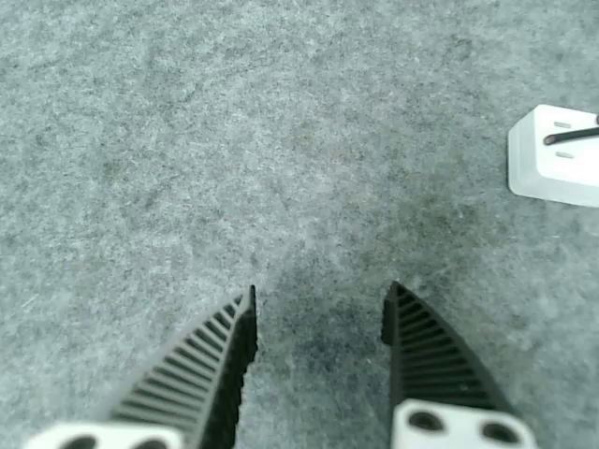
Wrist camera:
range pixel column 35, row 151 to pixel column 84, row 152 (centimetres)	2.0
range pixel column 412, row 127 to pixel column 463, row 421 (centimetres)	12.7
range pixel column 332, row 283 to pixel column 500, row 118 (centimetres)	9.9
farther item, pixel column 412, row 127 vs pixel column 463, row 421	pixel column 412, row 127
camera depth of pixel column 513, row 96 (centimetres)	17.8
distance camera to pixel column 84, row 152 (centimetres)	17.1
